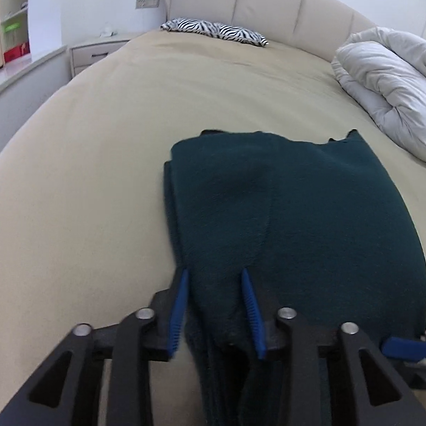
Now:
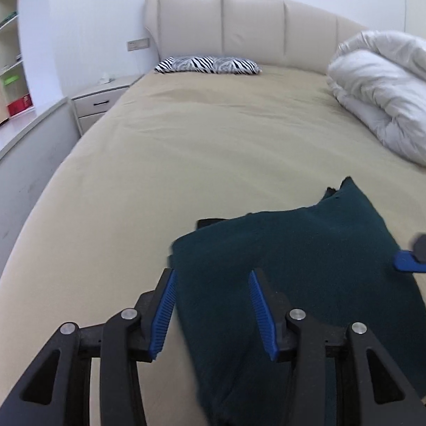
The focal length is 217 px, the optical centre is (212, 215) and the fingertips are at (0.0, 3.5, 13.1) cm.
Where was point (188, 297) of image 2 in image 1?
[187, 199]
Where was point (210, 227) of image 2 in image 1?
[215, 135]
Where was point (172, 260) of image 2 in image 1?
[172, 165]
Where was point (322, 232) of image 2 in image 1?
[329, 166]
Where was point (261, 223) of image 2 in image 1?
[271, 141]
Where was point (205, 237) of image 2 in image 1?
[210, 143]
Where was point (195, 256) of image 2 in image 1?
[199, 157]
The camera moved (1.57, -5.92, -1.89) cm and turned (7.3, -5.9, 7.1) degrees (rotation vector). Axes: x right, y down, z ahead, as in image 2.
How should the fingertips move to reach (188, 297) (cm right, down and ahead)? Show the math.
Match in image 1: (187, 199)
Lens distortion: small
With the camera's turn undone = (187, 199) rotated by (-7.3, 5.9, -7.1) degrees = (209, 228)
Disparity in y = 228 − 297 = -69 px
Pixels from centre = 228 − 215 = 13 px
Depth = (focal length × move down − pixels from centre × move ahead) ÷ disparity = (217 × (-5.92) − 13 × (-1.89)) ÷ (-69) = (-1284.64 − (-24.57)) ÷ (-69) = -1260.07 ÷ (-69) = 18.3 cm
Right of the camera ≈ -2.2 cm
Down from the camera ≈ 7.3 cm
From the fingertips = (right, down, depth) − fingertips = (-2.2, 7.3, 18.3) − (0.0, 3.5, 13.1) = (-2.2, 3.8, 5.2) cm
Between the fingers? no
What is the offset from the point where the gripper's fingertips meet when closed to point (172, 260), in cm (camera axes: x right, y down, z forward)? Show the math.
Match in image 1: (172, 165)
Lens distortion: small
With the camera's turn undone = (172, 165) rotated by (-7.3, 5.9, -7.1) degrees = (191, 198)
Disparity in y = 198 − 260 = -62 px
Pixels from centre = 198 − 215 = -17 px
Depth = (focal length × move down − pixels from centre × move ahead) ÷ disparity = (217 × (-5.92) − (-17) × (-1.89)) ÷ (-62) = (-1284.64 − 32.13) ÷ (-62) = -1316.77 ÷ (-62) = 21.2 cm
Right of the camera ≈ -4.1 cm
Down from the camera ≈ 4.5 cm
From the fingertips = (right, down, depth) − fingertips = (-4.1, 4.5, 21.2) − (0.0, 3.5, 13.1) = (-4.1, 1.0, 8.1) cm
Between the fingers? no
